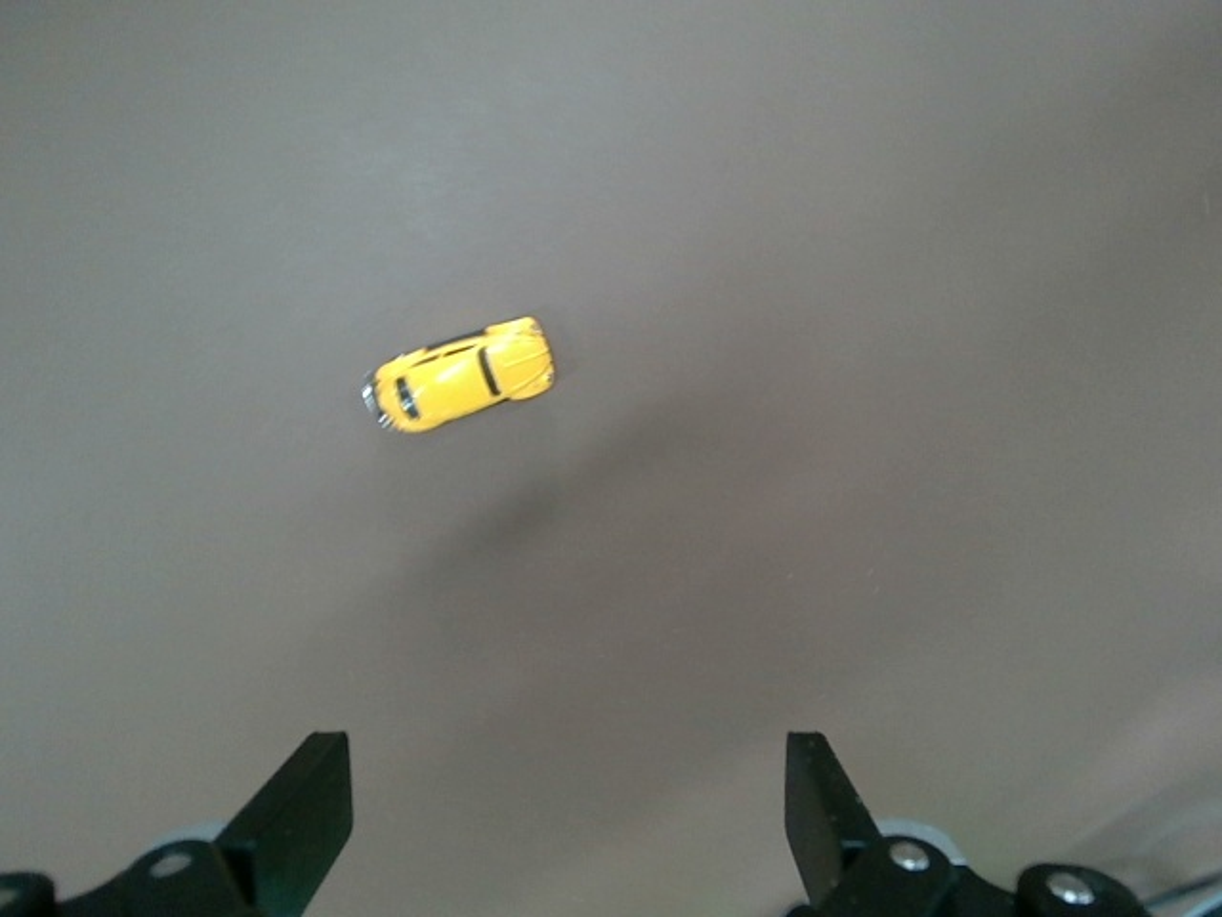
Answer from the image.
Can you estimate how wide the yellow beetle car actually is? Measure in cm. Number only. 4.5
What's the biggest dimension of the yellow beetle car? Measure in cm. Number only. 11.7
